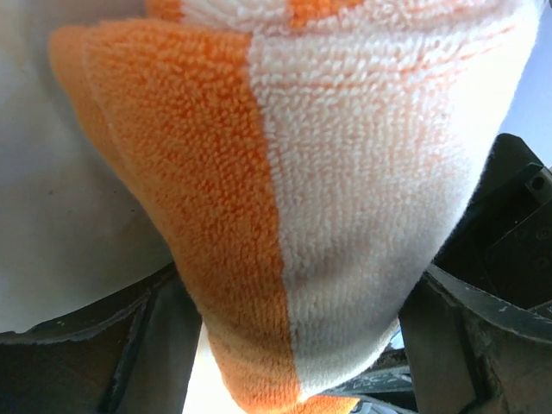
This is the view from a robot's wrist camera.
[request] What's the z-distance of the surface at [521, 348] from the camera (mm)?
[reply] 60 millimetres
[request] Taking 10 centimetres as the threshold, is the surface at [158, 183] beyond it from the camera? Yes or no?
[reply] no
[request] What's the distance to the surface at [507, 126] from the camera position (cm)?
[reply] 71.5 centimetres
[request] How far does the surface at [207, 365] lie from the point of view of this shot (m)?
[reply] 0.197 metres
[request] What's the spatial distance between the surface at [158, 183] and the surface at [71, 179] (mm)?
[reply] 49 millimetres
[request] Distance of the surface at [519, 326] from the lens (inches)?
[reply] 2.7 inches
